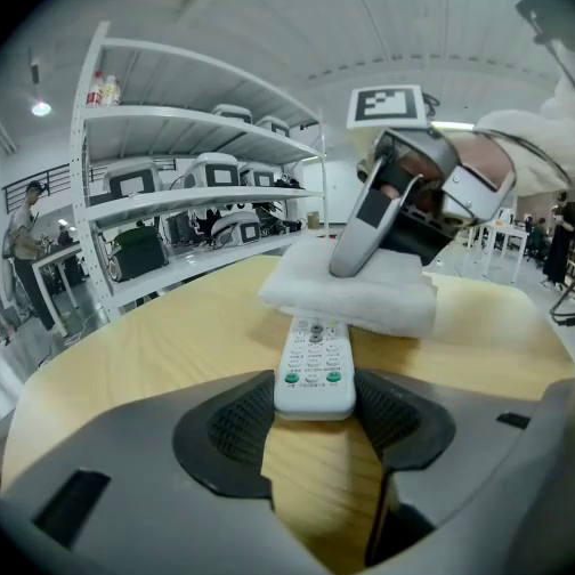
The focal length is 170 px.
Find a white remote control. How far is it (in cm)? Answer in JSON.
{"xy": [316, 367], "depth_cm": 9.8}
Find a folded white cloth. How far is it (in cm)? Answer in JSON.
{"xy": [353, 292], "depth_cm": 13.4}
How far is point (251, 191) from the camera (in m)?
0.958
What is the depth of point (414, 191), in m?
0.115
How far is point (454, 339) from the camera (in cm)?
12.8
